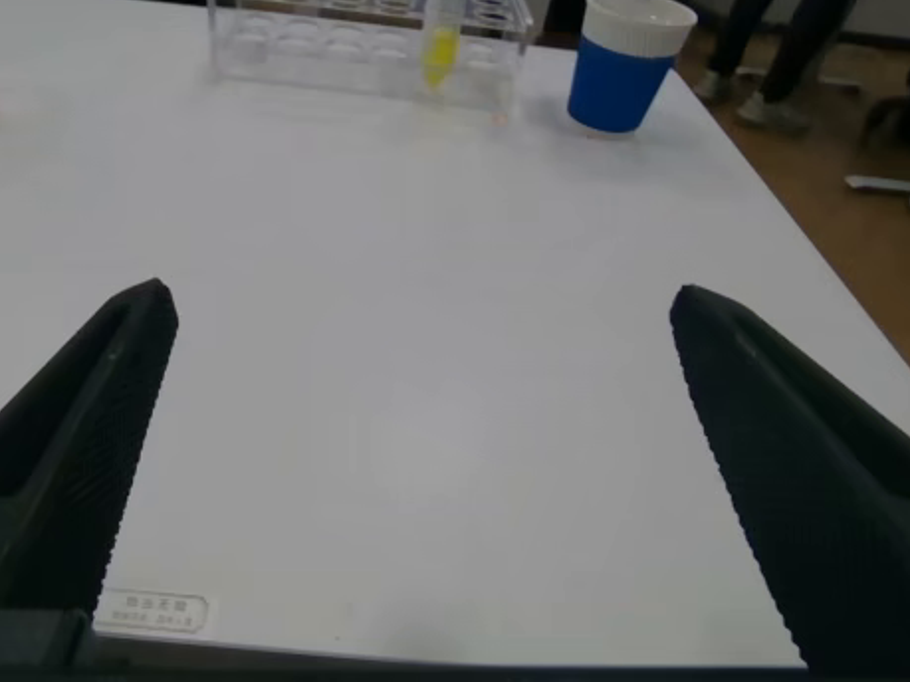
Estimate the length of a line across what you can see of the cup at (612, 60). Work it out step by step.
Physical span ≈ 6.5 cm
Edge pixels: (577, 54), (669, 71)
Span in pixels = √((669 - 577)² + (71 - 54)²) = 94 px
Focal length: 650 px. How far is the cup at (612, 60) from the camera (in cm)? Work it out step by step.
Depth = focal length · physical span / span in pixels = 650 · 6.5 / 94 = 44.9 cm
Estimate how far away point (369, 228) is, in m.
0.380
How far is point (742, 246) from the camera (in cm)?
40.5
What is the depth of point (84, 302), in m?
0.312
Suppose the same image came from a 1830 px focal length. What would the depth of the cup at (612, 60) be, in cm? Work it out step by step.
Depth = focal length · physical span / span in pixels = 1830 · 6.5 / 94 = 126.5 cm
